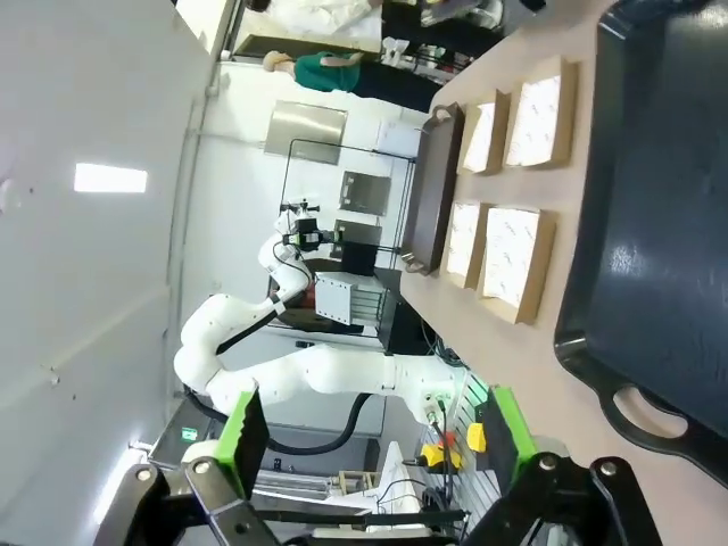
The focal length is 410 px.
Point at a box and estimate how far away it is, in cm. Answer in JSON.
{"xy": [519, 236], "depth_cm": 51.4}
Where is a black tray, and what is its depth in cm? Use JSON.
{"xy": [643, 321], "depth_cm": 29.7}
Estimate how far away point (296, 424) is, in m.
4.543
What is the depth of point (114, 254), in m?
2.856
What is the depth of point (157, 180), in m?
3.489
